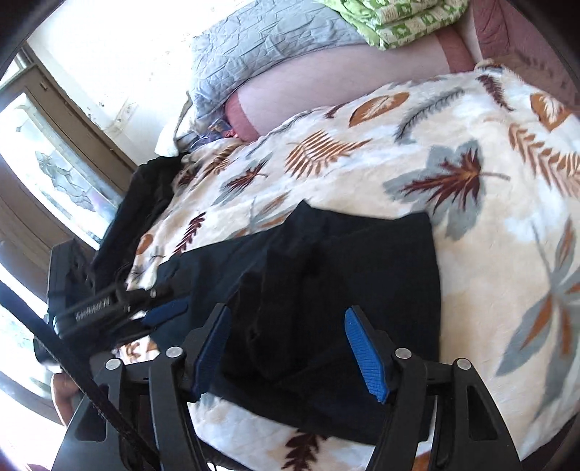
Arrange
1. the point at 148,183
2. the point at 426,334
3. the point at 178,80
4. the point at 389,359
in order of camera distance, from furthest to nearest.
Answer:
the point at 178,80, the point at 148,183, the point at 426,334, the point at 389,359

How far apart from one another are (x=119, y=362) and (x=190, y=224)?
45.0 centimetres

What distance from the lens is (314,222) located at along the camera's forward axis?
0.790 ft

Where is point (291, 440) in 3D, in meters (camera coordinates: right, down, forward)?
(0.004, 0.156, 0.132)

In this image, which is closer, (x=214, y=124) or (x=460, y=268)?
(x=460, y=268)

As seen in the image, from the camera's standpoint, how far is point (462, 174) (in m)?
0.179

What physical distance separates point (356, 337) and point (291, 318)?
7.6 centimetres

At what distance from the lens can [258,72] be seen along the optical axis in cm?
50.5

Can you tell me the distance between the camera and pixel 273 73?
1.624 feet

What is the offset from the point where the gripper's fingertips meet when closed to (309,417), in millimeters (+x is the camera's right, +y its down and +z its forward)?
(16, 88, 1)

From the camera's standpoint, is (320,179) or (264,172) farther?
(264,172)

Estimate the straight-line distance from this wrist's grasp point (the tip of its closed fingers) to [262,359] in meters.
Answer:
0.051

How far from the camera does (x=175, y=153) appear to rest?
753 millimetres

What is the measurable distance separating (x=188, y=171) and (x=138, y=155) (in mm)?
804

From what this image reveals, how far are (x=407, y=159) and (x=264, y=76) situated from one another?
20.87 inches

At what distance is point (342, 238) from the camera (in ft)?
0.647

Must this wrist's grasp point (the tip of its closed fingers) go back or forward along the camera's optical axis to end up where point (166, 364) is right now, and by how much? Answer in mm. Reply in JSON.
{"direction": "back", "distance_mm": 66}

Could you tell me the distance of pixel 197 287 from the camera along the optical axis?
27.2 centimetres

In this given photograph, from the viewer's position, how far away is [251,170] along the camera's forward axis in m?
0.461

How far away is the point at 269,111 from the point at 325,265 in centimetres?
57.9

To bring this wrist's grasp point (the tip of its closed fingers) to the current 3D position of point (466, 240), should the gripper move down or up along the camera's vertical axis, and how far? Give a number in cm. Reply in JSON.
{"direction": "up", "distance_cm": 4.4}

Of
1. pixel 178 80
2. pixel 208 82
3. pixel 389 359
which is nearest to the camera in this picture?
pixel 389 359

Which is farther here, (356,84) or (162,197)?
(162,197)

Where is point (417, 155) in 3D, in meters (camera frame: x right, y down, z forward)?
(0.168, -0.122, 0.233)

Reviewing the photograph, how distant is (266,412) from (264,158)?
460 millimetres

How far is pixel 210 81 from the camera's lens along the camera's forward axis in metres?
0.522

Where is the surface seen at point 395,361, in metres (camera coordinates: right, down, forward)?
(0.040, 0.041, 0.067)
